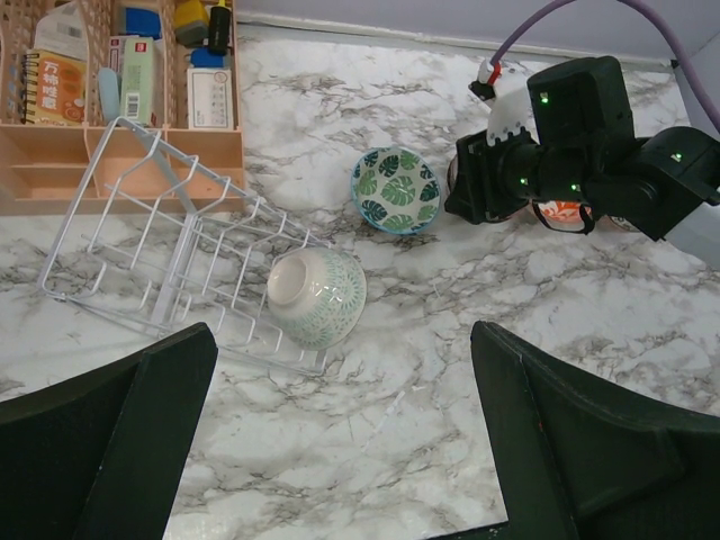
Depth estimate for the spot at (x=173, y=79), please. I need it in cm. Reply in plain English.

Seen from the camera, the spot at (x=173, y=79) lies at a depth of 55.5 cm.

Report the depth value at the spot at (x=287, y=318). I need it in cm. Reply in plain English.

Measured from the camera, the spot at (x=287, y=318) is 43.8 cm away.

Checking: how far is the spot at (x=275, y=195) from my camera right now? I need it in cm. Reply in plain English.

The estimated depth of the spot at (x=275, y=195) from the camera is 59.1 cm.

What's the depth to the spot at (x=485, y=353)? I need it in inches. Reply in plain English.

From the viewpoint of this photo, the spot at (x=485, y=353) is 5.2 in away.

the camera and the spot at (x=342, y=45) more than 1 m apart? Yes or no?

No.

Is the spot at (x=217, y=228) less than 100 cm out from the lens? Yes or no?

Yes.

